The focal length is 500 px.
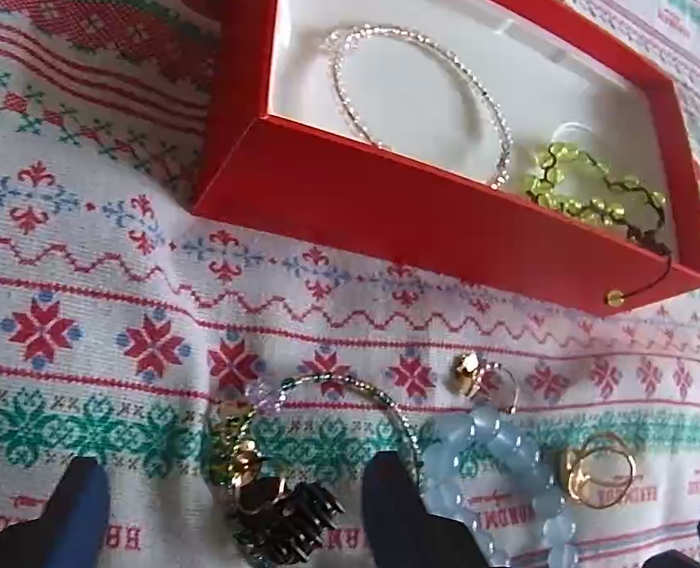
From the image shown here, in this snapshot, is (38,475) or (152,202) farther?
(152,202)

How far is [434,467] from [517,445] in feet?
0.12

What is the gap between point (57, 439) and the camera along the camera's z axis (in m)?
0.12

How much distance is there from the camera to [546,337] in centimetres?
21.6

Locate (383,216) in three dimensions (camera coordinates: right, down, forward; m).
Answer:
(0.009, -0.018, 0.163)

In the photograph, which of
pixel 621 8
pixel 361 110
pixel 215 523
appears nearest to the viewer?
pixel 215 523

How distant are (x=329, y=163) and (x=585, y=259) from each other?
95 mm

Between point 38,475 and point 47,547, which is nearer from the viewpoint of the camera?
point 47,547

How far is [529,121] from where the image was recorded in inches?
7.68

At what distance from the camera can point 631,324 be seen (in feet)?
0.82

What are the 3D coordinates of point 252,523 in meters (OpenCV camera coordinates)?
(-0.024, 0.062, 0.144)

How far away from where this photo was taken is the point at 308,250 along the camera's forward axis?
18.1 centimetres

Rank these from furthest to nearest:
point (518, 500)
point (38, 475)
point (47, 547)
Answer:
point (518, 500), point (38, 475), point (47, 547)

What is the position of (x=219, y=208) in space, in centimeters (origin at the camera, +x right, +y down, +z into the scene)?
(-3.6, -2.1, 16.4)

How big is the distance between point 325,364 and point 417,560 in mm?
90

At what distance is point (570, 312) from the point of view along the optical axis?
0.23m

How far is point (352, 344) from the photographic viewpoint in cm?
17.7

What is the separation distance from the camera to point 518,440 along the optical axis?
193mm

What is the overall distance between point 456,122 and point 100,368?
12.5 centimetres

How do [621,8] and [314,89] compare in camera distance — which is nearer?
[314,89]

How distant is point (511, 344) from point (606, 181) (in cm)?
6.9

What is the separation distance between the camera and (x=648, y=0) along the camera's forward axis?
1.155ft

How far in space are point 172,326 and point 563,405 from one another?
0.14m
